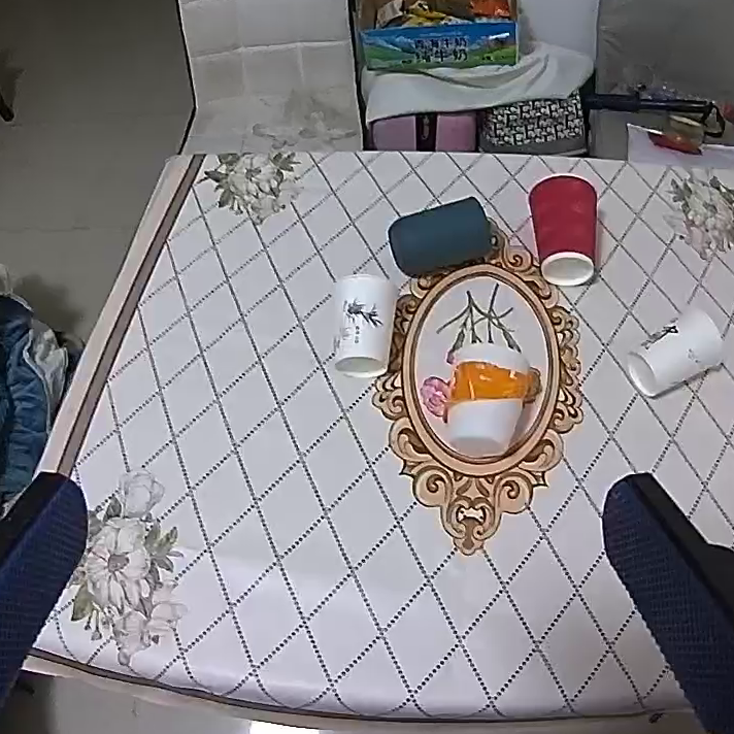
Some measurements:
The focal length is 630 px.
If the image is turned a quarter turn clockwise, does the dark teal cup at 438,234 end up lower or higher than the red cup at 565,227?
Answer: Higher.
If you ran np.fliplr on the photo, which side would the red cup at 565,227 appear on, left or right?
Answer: Left.
